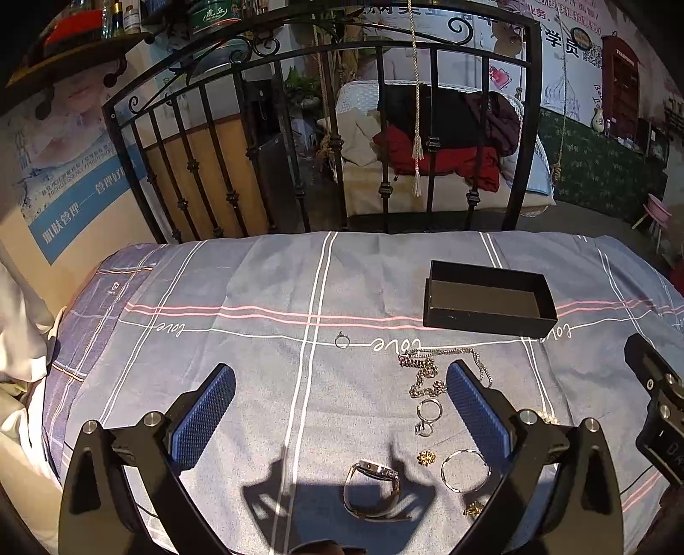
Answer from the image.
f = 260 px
the surface at 140,235 depth from viewpoint ... 0.797 m
the surface at 225,224 depth from viewpoint ... 0.796 m
the surface at 172,367 depth from viewpoint ... 0.316 m
the surface at 528,247 depth from viewpoint ... 0.416 m
the surface at 221,211 depth from viewpoint ... 0.757 m
the surface at 493,124 depth from viewpoint ... 0.930 m
